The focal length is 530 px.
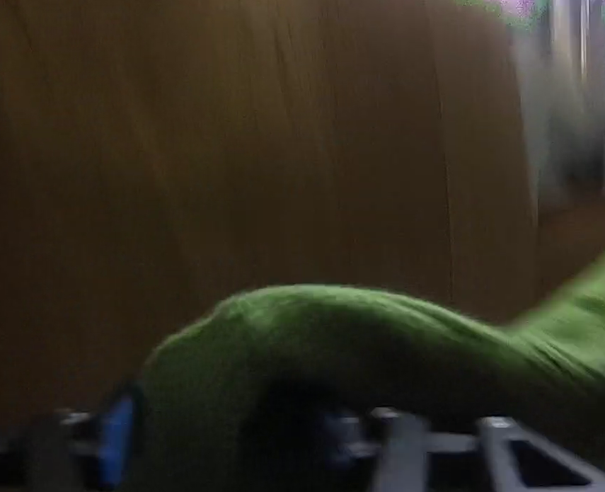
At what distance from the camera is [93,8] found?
0.325 m

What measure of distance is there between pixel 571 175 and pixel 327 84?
0.250 metres

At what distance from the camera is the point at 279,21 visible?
362mm

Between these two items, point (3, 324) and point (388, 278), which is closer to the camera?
point (3, 324)

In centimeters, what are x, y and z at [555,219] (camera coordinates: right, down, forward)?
(23.3, -2.6, 44.3)

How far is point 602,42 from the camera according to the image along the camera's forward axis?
0.420 m

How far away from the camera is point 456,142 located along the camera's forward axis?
40.9 cm

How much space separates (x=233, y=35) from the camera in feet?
1.167

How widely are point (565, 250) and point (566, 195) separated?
50 mm

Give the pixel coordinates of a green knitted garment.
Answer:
(458, 352)

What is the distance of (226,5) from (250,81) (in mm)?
60

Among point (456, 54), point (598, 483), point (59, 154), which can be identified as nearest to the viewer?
point (598, 483)

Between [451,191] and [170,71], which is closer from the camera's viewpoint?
[170,71]

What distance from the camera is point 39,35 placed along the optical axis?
318 millimetres

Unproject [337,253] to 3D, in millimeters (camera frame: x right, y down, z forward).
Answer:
(26, 5, 398)

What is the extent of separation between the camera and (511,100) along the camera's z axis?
0.417 metres

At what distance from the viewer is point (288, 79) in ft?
1.215

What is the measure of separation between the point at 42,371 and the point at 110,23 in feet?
0.865
